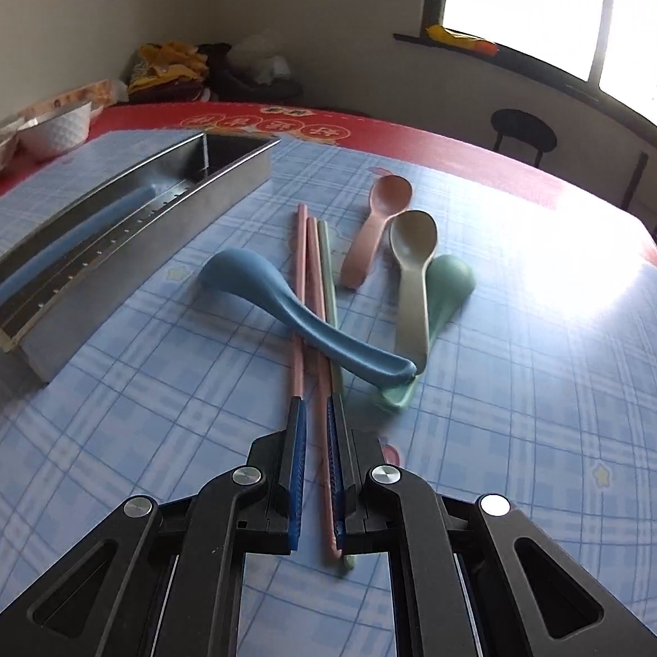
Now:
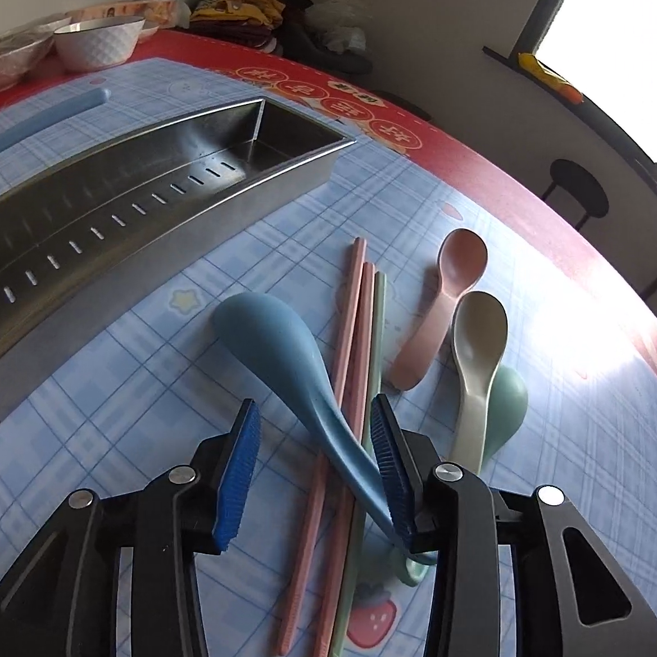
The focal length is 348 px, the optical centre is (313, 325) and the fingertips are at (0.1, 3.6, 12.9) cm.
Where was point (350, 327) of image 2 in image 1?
[302, 258]
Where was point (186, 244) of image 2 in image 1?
[167, 236]
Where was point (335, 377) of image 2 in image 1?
[297, 290]
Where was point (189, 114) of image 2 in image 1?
[148, 157]
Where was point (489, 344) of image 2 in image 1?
[422, 241]
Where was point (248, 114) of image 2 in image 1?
[195, 149]
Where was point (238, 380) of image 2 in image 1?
[225, 307]
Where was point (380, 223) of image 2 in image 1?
[319, 194]
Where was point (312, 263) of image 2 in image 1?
[267, 230]
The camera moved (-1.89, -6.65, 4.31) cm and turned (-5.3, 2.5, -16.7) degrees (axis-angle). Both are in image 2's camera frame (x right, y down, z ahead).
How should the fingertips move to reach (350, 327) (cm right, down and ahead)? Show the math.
Match in image 1: (302, 258)
Lens distortion: small
Without the rotation = (302, 258) rotated by (5.3, -2.5, 16.7) degrees = (312, 222)
Parallax in y = 222 - 327 = -105 px
Pixels from centre = 222 - 325 = -103 px
Depth = (focal length * move down - pixels from centre * move ahead) / parallax = (348 * (-6.65) - (-103) * 4.31) / (-105) = (-2314.2 - (-443.93)) / (-105) = -1870.27 / (-105) = 17.8 cm
Right of the camera = (x - centre x) * depth / focal length = (350 - 313) * 17.8 / 348 = 1.9 cm
Down from the camera = (y - centre y) * depth / focal length = (327 - 325) * 17.8 / 348 = 0.1 cm
Offset = (right, down, depth) - fingertips = (1.9, 0.1, 17.8) - (0.1, 3.6, 12.9) = (1.8, -3.5, 4.9) cm
Between the fingers? no
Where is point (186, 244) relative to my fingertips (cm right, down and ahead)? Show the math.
Match in image 1: (167, 236)
Lens distortion: too large to triangulate
Estimated depth: about 15.3 cm
Right of the camera: about -6.0 cm
Down from the camera: about -3.8 cm
Offset = (right, down, depth) - fingertips = (-6.0, -3.8, 15.3) - (0.1, 3.6, 12.9) = (-6.1, -7.4, 2.4) cm
Between the fingers? no
